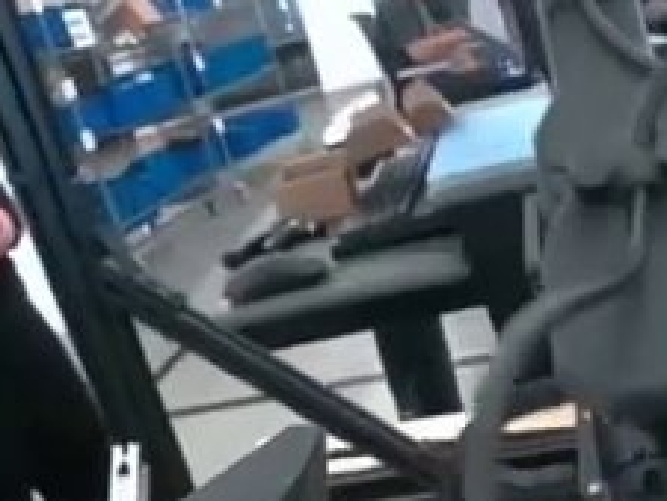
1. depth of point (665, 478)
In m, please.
0.264 m.
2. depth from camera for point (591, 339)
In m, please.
0.250 m.
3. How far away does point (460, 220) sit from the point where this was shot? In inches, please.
40.9 in.
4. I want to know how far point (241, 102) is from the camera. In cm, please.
490.9 cm.
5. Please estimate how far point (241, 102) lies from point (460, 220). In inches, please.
156.6 in.
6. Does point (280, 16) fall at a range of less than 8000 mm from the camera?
Yep.
